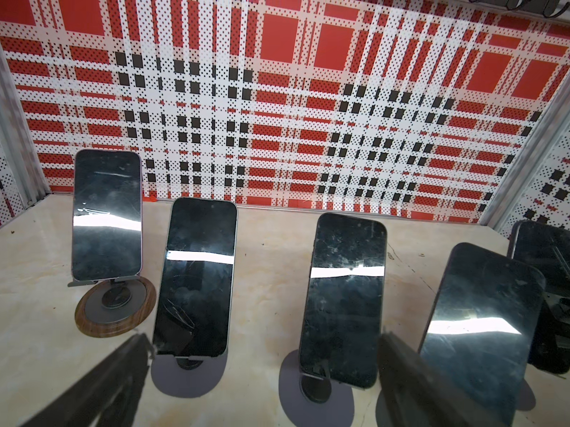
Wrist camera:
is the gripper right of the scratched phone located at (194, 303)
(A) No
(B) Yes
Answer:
(B)
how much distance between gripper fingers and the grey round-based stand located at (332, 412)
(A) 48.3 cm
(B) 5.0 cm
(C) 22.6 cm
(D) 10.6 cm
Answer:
(C)
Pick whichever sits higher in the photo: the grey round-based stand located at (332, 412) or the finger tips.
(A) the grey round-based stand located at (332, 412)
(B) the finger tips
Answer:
(B)
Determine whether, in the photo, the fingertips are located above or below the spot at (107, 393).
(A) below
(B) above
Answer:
(B)
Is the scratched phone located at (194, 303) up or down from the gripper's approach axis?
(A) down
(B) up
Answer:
(A)
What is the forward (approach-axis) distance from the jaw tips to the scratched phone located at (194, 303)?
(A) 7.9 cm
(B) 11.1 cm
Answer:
(B)
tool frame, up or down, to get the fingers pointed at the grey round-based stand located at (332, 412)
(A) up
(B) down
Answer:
(B)
